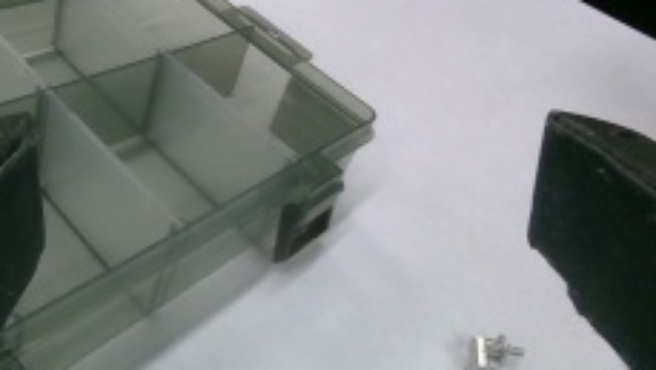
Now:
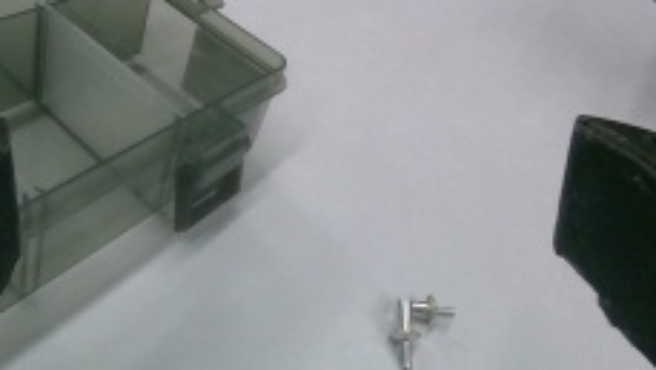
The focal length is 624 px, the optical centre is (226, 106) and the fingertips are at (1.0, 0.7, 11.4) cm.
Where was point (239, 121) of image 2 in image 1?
[337, 168]
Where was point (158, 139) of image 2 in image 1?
[272, 182]
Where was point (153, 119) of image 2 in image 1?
[265, 163]
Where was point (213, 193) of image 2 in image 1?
[305, 230]
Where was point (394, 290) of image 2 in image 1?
[467, 328]
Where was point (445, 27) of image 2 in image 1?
[505, 82]
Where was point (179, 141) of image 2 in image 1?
[286, 184]
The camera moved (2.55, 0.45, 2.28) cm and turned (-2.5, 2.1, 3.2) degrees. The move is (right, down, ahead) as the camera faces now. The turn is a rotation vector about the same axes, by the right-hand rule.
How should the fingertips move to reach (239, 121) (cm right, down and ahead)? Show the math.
Same point in image 1: (337, 168)
Lens distortion: small
Without the rotation = (337, 168) rotated by (2.5, -2.1, -3.2) degrees = (316, 135)
Shift in x = 316 − 239 = 77 px
Pixels from centre = 316 − 226 = 90 px
Depth = (focal length × move right − pixels from centre × move ahead) ÷ shift = (624 × 2.55 − 90 × 2.28) ÷ 77 = (1591.2 − 205.2) ÷ 77 = 1386 ÷ 77 = 18.0 cm
Right of the camera = (x − centre x) × depth ÷ focal length = (239 − 226) × 18.0 ÷ 624 = 0.4 cm
Down from the camera = (y − centre y) × depth ÷ focal length = (121 − 106) × 18.0 ÷ 624 = 0.4 cm
From the fingertips = (right, down, depth) − fingertips = (0.4, 0.4, 18.0) − (1.0, 0.7, 11.4) = (-0.6, -0.3, 6.6) cm
Between the fingers? no
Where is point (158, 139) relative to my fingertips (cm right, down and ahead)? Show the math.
Same point in image 1: (272, 182)
Lens distortion: small
Without the rotation = (272, 182) rotated by (2.5, -2.1, -3.2) degrees = (252, 152)
Shift in x = 252 − 158 = 94 px
Pixels from centre = 252 − 226 = 26 px
Depth = (focal length × move right − pixels from centre × move ahead) ÷ shift = (624 × 2.55 − 26 × 2.28) ÷ 94 = (1591.2 − 59.28) ÷ 94 = 1531.92 ÷ 94 = 16.3 cm
Right of the camera = (x − centre x) × depth ÷ focal length = (158 − 226) × 16.3 ÷ 624 = -1.8 cm
Down from the camera = (y − centre y) × depth ÷ focal length = (139 − 106) × 16.3 ÷ 624 = 0.9 cm
From the fingertips = (right, down, depth) − fingertips = (-1.8, 0.9, 16.3) − (1.0, 0.7, 11.4) = (-2.8, 0.2, 4.9) cm
Between the fingers? no
